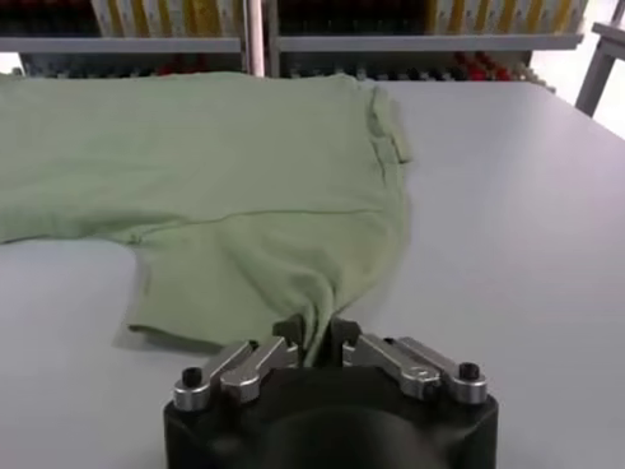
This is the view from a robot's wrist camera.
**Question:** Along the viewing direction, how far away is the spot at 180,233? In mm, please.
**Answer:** around 300 mm

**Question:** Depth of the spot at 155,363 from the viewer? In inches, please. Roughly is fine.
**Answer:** around 8 in

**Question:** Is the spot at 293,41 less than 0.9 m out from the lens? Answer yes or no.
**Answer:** no

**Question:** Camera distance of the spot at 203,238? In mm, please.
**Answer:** around 296 mm

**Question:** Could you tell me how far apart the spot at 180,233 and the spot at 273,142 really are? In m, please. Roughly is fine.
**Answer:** around 0.18 m

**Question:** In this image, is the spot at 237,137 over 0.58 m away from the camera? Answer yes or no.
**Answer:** no

